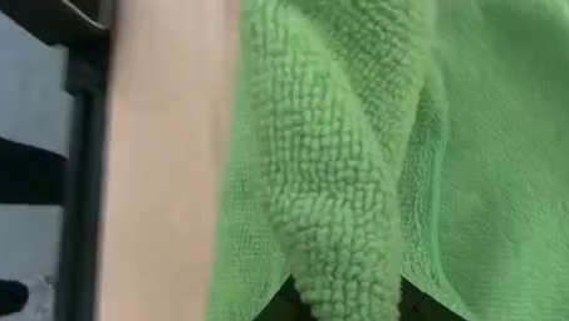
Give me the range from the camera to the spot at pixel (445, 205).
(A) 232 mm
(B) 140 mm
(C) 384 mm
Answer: B
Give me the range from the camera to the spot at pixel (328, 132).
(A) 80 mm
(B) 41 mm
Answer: A
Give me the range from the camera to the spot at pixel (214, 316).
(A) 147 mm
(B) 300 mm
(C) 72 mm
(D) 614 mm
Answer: A
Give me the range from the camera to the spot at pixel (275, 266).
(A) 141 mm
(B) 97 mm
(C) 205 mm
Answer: A
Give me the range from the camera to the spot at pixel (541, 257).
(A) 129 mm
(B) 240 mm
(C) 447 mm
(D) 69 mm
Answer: A
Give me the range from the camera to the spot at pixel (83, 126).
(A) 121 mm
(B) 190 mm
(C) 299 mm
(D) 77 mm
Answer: B
